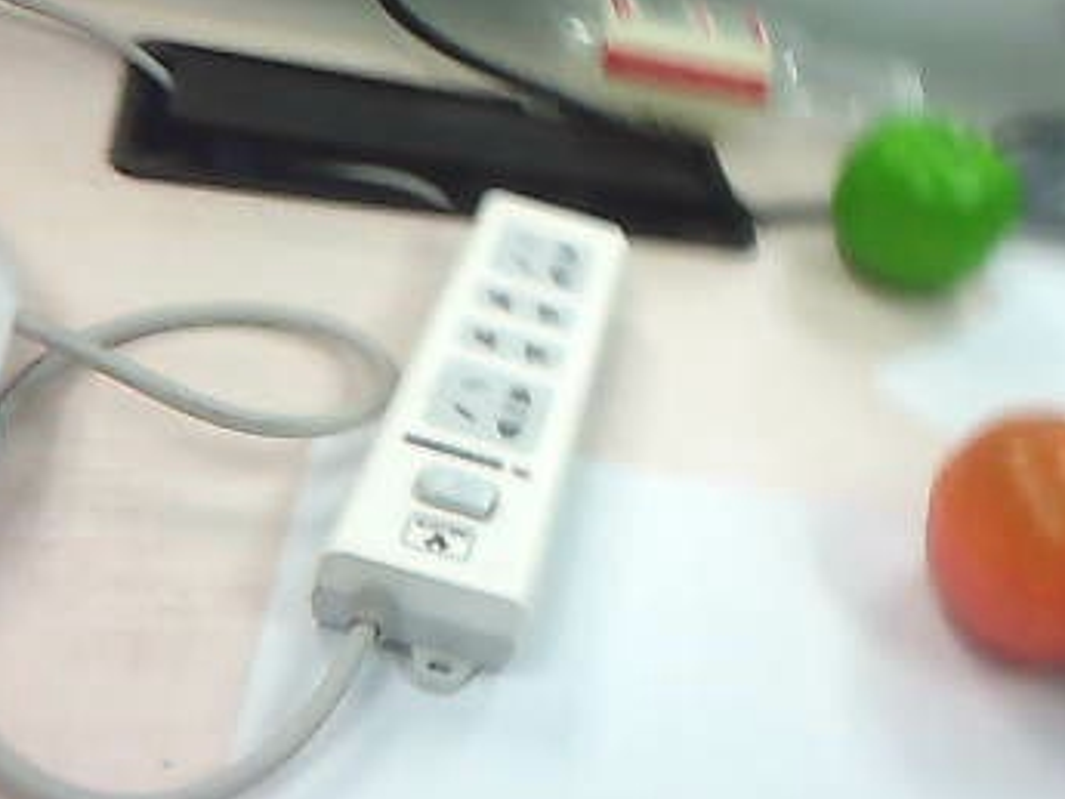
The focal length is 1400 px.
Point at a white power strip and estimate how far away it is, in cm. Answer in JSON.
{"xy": [433, 550], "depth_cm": 36.5}
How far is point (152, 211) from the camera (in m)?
0.508
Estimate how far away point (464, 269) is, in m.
0.474
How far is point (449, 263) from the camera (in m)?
0.536
